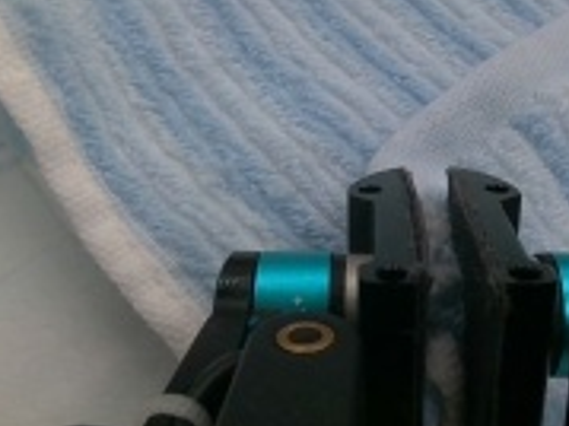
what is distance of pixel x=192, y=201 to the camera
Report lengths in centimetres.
10.4
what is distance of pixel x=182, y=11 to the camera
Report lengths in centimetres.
13.1
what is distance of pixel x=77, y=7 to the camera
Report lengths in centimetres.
12.0
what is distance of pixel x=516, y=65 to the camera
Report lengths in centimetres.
13.9
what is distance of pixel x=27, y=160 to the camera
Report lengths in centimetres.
10.5
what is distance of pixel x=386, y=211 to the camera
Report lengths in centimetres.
9.2
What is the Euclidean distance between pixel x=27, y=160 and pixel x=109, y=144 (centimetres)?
1.2
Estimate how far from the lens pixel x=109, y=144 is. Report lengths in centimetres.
10.6
